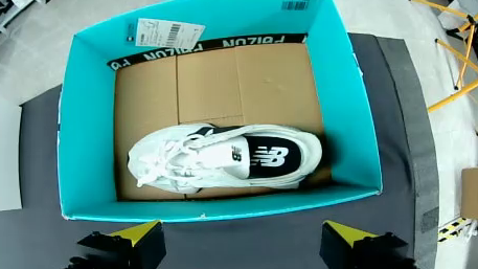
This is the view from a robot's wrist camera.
Operator: The shoe width (centimetres)?
Robot: 7.7
Operator: Give me the depth of the teal shoebox. (in centimetres)
Robot: 30.5
